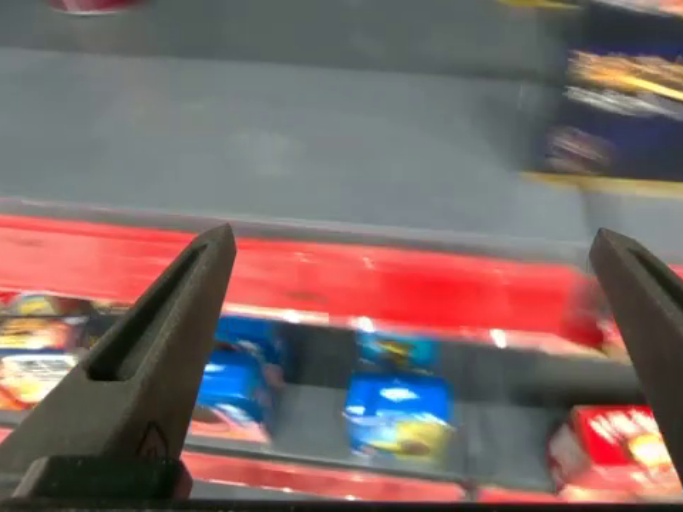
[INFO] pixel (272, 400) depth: 53.7 centimeters
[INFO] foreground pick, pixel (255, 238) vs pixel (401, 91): Pixel (255, 238)
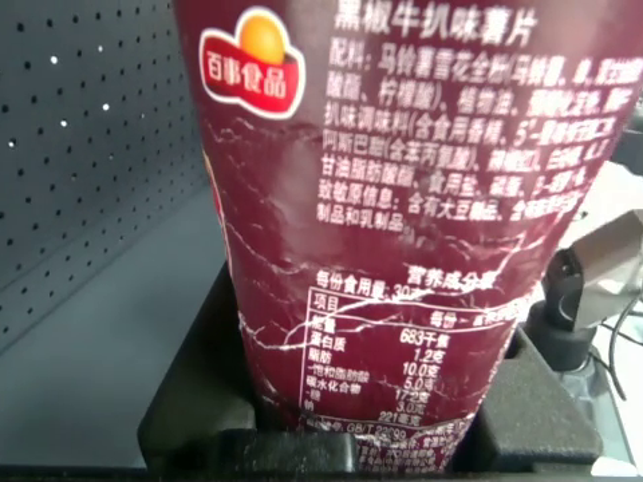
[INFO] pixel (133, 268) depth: 44.9 centimeters
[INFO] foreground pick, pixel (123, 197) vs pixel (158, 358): Pixel (158, 358)
